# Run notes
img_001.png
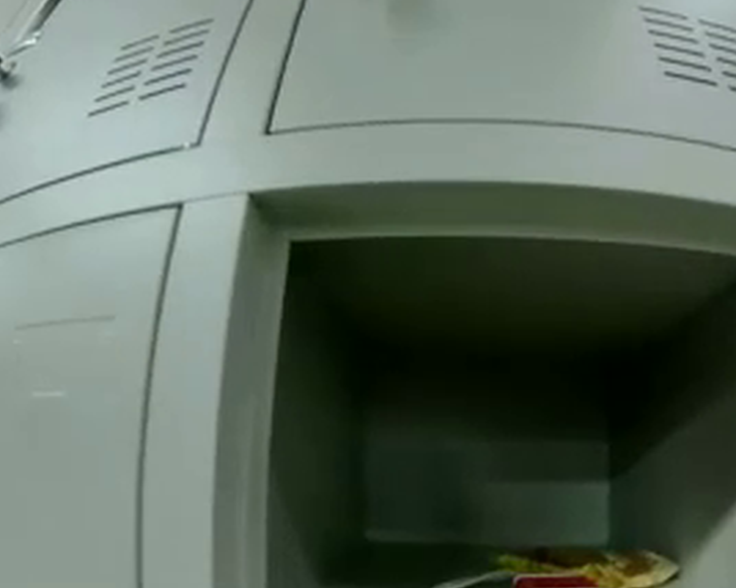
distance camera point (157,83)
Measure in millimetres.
214 millimetres
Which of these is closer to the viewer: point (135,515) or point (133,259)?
point (135,515)
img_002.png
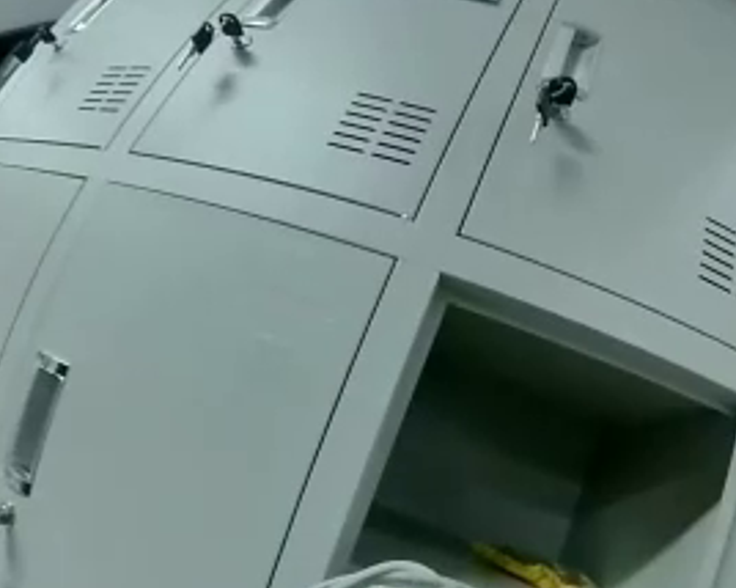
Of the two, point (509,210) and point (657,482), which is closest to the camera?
point (509,210)
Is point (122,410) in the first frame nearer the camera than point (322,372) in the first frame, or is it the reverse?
point (122,410) in the first frame
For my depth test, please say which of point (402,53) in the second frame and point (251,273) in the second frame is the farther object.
point (402,53) in the second frame
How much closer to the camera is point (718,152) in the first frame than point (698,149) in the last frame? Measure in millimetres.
151 millimetres
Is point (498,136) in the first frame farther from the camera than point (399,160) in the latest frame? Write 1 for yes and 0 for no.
0
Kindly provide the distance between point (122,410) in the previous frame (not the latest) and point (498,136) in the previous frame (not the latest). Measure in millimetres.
176 millimetres
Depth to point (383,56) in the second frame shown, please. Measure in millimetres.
361 millimetres
